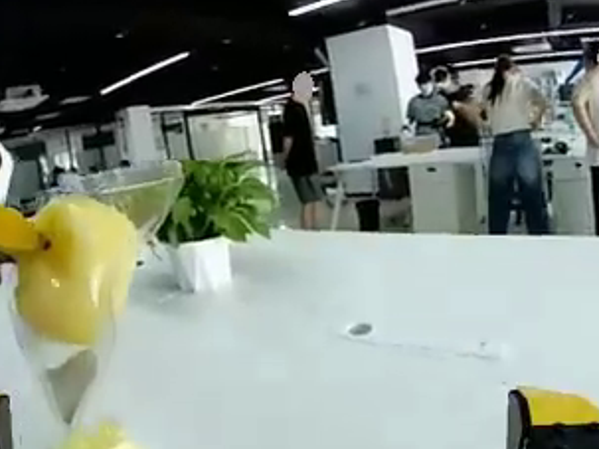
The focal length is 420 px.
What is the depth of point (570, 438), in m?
0.065
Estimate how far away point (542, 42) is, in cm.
468.6
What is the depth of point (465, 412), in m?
0.404
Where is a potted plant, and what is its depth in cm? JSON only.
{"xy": [224, 204], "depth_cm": 93.6}
